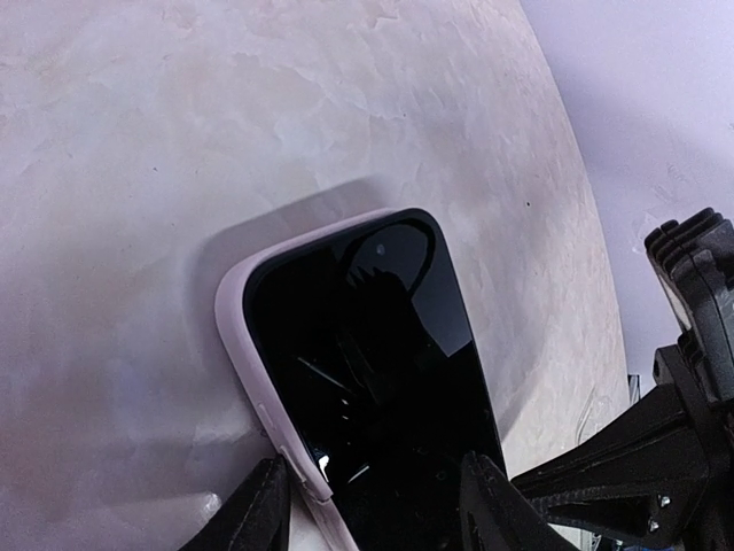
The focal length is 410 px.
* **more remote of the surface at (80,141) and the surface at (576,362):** the surface at (576,362)
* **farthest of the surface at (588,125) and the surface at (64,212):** the surface at (588,125)
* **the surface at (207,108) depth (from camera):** 10 cm
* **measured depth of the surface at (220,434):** 9 cm
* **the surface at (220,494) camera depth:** 9 cm
